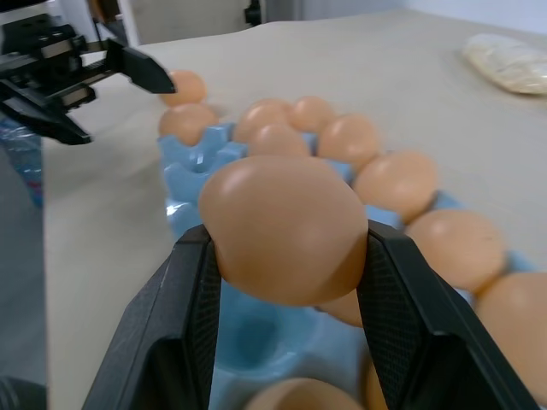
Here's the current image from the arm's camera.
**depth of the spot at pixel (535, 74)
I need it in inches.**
13.8 in

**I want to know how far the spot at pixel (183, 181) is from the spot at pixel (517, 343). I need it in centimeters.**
18.0 cm

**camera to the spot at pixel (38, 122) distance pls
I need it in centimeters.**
20.4 cm

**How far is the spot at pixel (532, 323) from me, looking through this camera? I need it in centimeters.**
11.7 cm

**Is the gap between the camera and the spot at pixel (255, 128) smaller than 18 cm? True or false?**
false

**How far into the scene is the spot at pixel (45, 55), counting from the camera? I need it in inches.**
9.1 in

